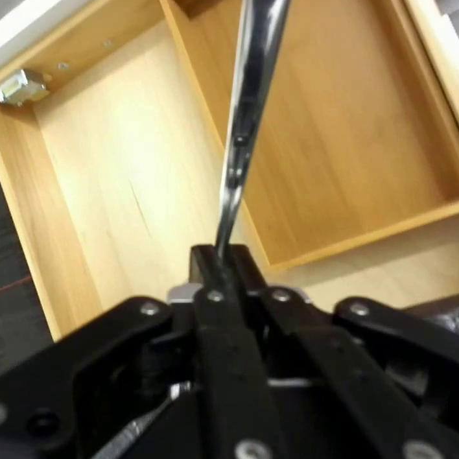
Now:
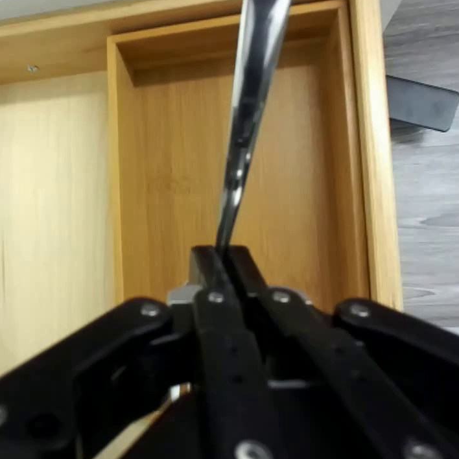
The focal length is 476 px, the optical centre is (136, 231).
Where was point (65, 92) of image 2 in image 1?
[139, 51]
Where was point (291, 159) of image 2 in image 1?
[344, 17]
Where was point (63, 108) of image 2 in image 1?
[142, 64]
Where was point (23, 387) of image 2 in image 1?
on the gripper
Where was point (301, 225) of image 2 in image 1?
[373, 68]
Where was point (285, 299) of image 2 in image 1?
on the gripper
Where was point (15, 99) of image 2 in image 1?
[104, 74]
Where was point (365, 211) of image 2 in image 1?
[417, 21]
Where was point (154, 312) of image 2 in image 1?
on the gripper
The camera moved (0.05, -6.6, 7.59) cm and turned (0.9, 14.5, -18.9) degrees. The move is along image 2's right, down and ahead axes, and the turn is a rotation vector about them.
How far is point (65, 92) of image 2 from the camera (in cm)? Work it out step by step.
Match in image 1: (139, 51)
Lens distortion: small
Corrected for the turn = (139, 51) rotated by (-0.9, -14.5, 18.9) degrees = (77, 48)
Shift in y = 48 − 92 = -44 px
Pixels from centre = 48 − 231 = -183 px
Depth = (focal length × move down − pixels from centre × move ahead) / shift = (476 × (-6.6) − (-183) × 7.59) / (-44) = (-3141.6 − (-1388.97)) / (-44) = -1752.63 / (-44) = 39.8 cm
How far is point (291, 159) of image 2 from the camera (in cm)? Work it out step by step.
Match in image 1: (344, 17)
Lens distortion: small
Corrected for the turn = (344, 17) rotated by (-0.9, -14.5, 18.9) degrees = (263, 97)
Shift in y = 97 − 159 = -62 px
Pixels from centre = 97 − 231 = -134 px
Depth = (focal length × move down − pixels from centre × move ahead) / shift = (476 × (-6.6) − (-134) × 7.59) / (-62) = (-3141.6 − (-1017.06)) / (-62) = -2124.54 / (-62) = 34.3 cm
